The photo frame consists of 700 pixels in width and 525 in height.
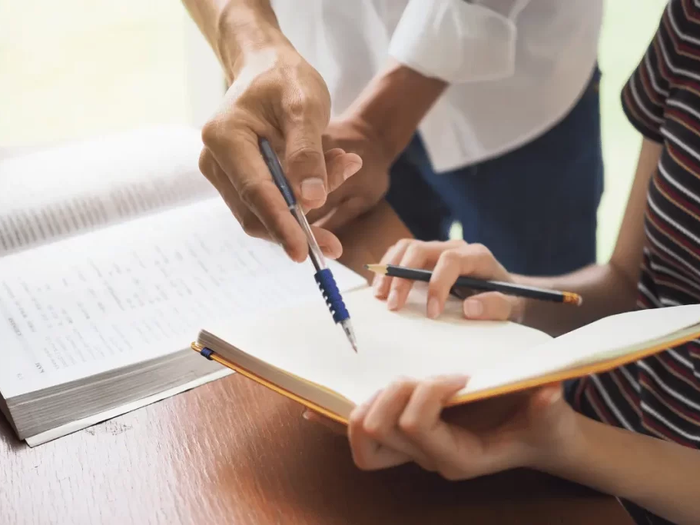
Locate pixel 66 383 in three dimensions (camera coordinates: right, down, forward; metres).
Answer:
(-0.21, 0.09, 0.53)

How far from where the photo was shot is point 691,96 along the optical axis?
0.66 m

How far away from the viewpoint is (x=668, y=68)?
69 cm

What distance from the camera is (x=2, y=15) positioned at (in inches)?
97.0

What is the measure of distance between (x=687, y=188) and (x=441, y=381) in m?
0.39

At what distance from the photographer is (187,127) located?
0.99 meters

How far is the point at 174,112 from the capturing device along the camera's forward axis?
2292 mm

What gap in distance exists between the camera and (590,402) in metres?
0.75

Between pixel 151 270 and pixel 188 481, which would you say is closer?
pixel 188 481

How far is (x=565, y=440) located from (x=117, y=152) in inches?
26.4

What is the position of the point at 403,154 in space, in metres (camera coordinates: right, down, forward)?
(0.08, -0.16, 1.06)

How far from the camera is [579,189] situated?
1073 millimetres

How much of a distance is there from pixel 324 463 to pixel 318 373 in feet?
0.20

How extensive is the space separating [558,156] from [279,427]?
27.3 inches

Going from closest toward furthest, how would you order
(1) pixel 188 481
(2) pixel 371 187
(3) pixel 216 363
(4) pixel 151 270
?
(1) pixel 188 481 < (3) pixel 216 363 < (4) pixel 151 270 < (2) pixel 371 187

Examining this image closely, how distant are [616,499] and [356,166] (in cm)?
34

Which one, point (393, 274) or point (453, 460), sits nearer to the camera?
point (453, 460)

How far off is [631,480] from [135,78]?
2251 millimetres

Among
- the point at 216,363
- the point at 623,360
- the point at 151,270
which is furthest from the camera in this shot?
the point at 151,270

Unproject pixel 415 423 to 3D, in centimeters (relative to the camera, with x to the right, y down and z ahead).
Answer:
(4, 9, 40)

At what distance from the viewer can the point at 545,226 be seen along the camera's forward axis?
3.65 feet

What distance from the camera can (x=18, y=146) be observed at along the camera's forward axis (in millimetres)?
977

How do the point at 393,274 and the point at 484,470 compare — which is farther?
the point at 393,274
